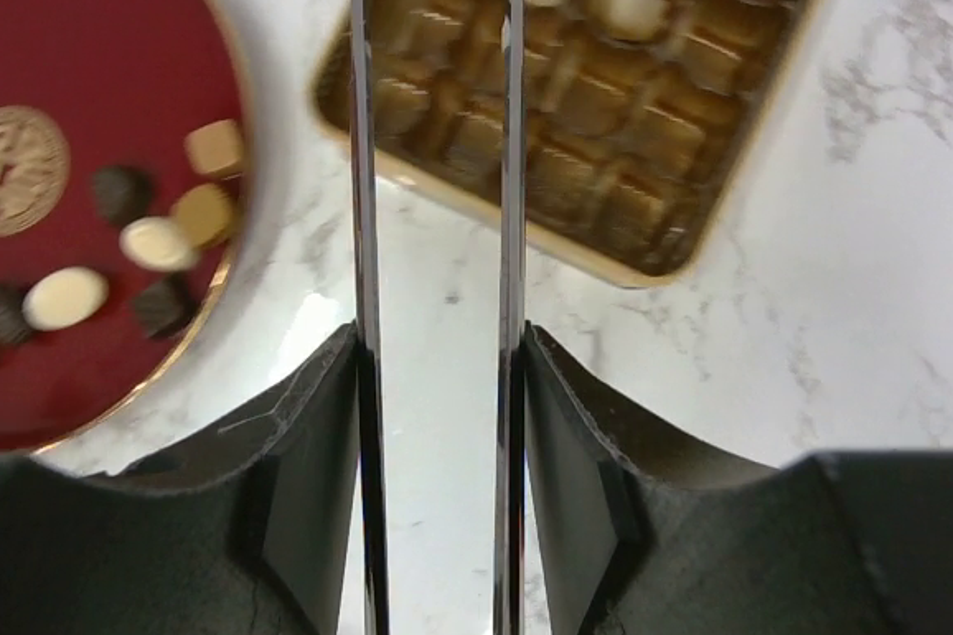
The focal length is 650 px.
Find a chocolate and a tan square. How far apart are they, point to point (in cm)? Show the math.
Chocolate: pixel (124, 192), depth ≈ 32.4 cm
Tan square: pixel (215, 144), depth ≈ 32.8 cm
Difference in the image plane ≈ 5.1 cm
Depth difference = 32.8 - 32.4 = 0.4 cm
Distance = sqrt(difference in the image plane^2 + depth difference^2) = sqrt(5.1^2 + 0.4^2) = 5.1 cm
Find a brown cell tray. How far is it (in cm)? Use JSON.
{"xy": [643, 126], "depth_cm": 31.3}
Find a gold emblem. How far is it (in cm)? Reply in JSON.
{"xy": [7, 167], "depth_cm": 34.8}
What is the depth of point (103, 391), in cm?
32.8
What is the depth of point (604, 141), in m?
0.31
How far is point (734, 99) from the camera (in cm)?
26.9
